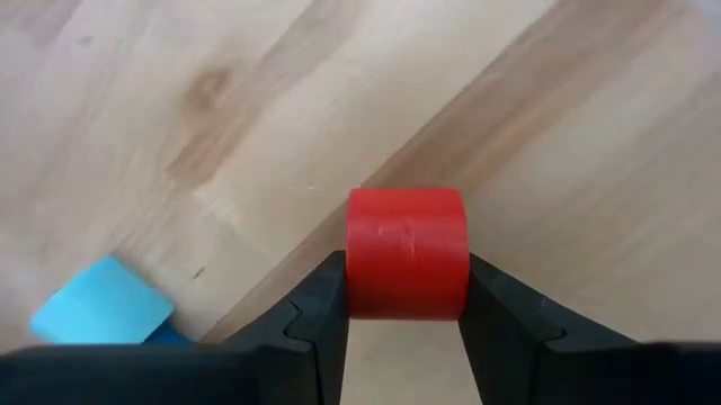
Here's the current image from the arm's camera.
Prompt: Teleop here, how wide is the red block near (406, 254) so I can set the jaws in centimeters? A rough figure will do.
Response: 3 cm

Prompt: How far from the cyan block near (101, 315) is the red block near (406, 254) in centimeters? A rough figure will do.
Response: 10 cm

Prompt: how far away is the red block near (406, 254) from the camera in this shot
I need it in centimeters. A rough figure will do.
Response: 9 cm

